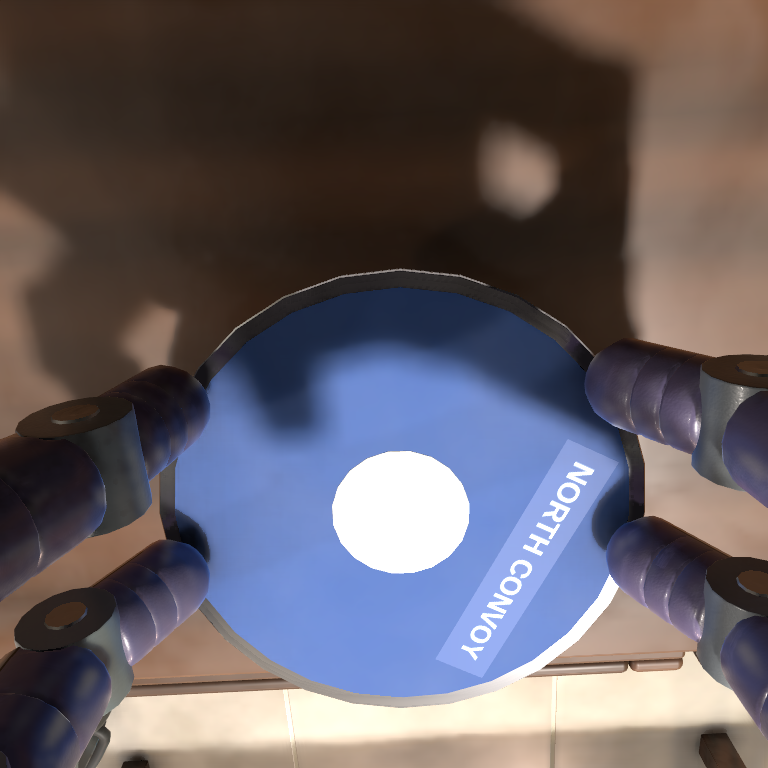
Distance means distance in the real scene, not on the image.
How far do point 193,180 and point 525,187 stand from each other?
87 mm

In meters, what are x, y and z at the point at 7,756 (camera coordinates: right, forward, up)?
(-0.059, 0.103, -0.058)

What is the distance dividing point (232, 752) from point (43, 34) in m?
1.234

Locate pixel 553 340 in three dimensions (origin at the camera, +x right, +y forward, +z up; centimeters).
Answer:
(3.8, 14.9, 1.0)

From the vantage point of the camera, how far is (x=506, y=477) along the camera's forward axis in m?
0.159

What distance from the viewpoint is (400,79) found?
0.165 m

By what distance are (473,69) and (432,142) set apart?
2.0 centimetres

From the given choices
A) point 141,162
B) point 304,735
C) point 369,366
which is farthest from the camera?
point 304,735

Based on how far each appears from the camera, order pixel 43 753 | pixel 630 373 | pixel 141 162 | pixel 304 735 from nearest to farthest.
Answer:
pixel 43 753 < pixel 630 373 < pixel 141 162 < pixel 304 735

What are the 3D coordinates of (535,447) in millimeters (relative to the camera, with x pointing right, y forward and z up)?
(36, 156, -15)

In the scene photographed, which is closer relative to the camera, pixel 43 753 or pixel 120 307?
pixel 43 753

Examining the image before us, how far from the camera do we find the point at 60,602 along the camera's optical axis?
138mm

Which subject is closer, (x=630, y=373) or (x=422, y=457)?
(x=630, y=373)

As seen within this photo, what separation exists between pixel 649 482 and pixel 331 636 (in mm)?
106

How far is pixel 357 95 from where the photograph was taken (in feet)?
0.544

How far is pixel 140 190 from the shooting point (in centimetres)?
17.4

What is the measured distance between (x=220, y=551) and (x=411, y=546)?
48 mm

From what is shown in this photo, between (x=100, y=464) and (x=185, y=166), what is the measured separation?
0.305 ft

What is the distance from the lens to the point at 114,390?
13.0 centimetres

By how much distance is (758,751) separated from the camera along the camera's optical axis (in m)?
1.141

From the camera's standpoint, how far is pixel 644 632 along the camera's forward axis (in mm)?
222

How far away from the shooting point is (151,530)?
0.209 meters
